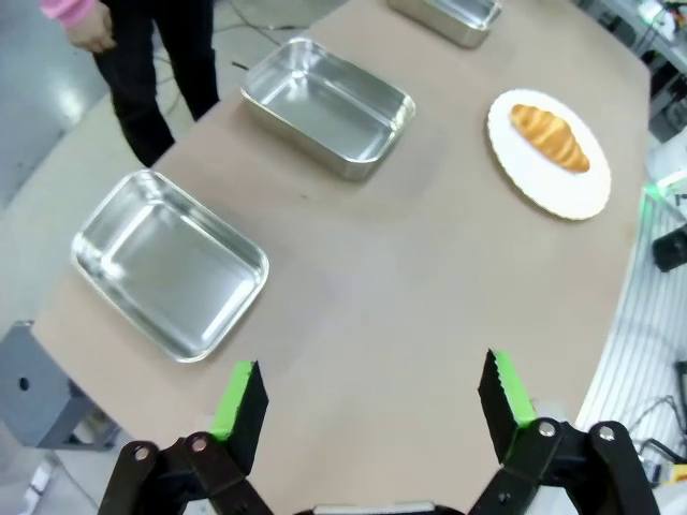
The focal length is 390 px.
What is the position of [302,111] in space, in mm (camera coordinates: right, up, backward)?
(-52, 192, -463)

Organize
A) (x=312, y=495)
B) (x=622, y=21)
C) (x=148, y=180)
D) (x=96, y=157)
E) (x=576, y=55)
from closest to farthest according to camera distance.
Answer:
(x=312, y=495), (x=148, y=180), (x=576, y=55), (x=96, y=157), (x=622, y=21)

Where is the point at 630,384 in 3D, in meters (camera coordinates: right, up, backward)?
(0.559, -0.236, -0.585)

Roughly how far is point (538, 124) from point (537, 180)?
0.305 ft

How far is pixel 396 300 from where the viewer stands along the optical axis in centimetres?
40.9

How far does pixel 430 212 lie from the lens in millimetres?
448

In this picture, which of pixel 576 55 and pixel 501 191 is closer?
pixel 501 191

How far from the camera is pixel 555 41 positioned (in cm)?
61.9

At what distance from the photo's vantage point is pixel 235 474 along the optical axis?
3.19 inches

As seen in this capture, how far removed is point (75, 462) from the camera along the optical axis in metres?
0.996

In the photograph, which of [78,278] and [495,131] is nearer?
[78,278]

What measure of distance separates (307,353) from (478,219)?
0.257 metres

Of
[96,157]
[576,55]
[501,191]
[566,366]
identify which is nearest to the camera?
[566,366]

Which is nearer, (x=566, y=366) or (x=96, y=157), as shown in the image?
(x=566, y=366)

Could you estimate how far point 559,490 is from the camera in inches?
18.42

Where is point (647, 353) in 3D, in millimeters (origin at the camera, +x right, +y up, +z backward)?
(624, -185, -609)

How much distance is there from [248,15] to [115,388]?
1.920m

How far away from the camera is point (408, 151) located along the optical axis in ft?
1.539

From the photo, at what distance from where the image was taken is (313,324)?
38.9cm

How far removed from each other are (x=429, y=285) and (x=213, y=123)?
1.057 ft

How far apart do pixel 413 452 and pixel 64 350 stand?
386mm

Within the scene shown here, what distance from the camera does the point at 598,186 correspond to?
49.0 centimetres

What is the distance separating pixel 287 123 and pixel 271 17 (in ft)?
5.552
